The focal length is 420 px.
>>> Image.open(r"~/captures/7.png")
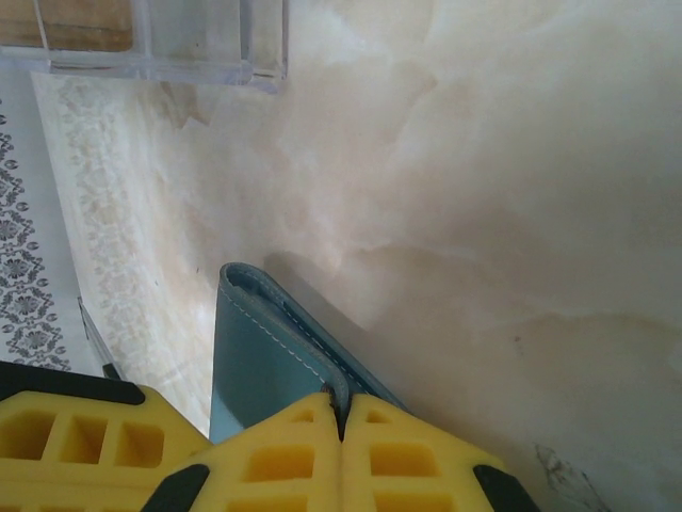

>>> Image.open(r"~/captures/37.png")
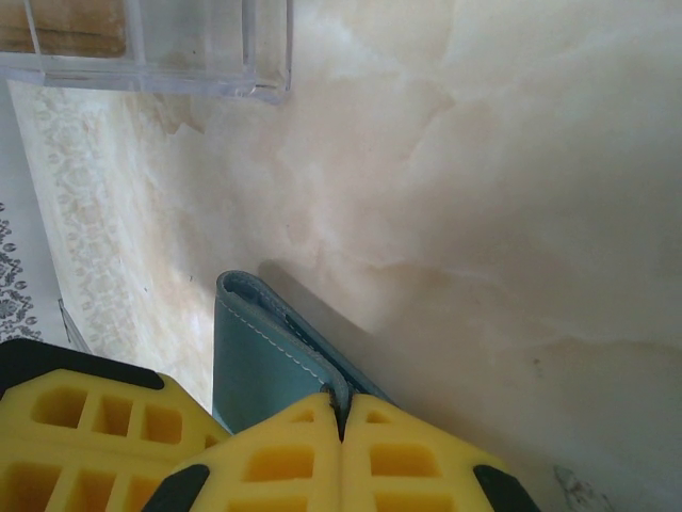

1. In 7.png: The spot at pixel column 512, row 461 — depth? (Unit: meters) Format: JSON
{"value_m": 0.073}
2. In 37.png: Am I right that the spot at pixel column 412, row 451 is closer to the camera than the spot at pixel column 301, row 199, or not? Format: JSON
{"value": true}
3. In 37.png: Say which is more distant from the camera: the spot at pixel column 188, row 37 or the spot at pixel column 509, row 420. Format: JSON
{"value": "spot at pixel column 188, row 37"}
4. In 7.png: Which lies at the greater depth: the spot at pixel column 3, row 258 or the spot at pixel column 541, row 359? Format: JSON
{"value": "spot at pixel column 3, row 258"}
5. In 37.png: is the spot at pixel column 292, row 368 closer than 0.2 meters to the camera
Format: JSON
{"value": true}
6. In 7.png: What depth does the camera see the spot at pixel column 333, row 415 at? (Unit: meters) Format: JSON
{"value_m": 0.081}
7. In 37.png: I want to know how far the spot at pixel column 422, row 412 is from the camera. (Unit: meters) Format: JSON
{"value_m": 0.089}
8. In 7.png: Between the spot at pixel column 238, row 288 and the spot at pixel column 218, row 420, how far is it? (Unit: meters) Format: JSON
{"value_m": 0.061}
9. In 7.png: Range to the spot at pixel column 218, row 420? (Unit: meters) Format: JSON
{"value_m": 0.152}
